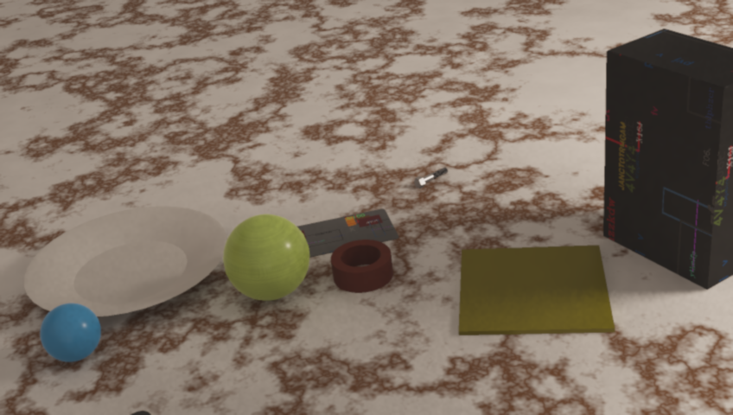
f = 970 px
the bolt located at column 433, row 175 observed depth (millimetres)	897
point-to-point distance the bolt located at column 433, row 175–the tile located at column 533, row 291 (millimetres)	204
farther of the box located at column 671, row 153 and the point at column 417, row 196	point at column 417, row 196
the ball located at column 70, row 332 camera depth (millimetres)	692
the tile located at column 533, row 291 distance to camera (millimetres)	726
